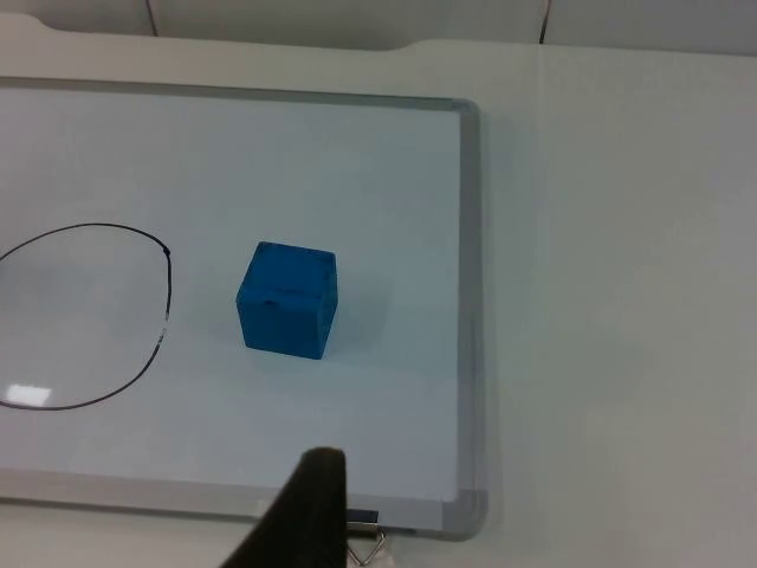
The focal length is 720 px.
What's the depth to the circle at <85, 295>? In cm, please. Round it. Roughly 50 centimeters from the viewpoint.
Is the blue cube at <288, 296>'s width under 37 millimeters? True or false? False
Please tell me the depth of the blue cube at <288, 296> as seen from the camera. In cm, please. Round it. About 43 centimeters.
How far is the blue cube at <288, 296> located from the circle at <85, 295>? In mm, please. Roughly 161 millimeters.
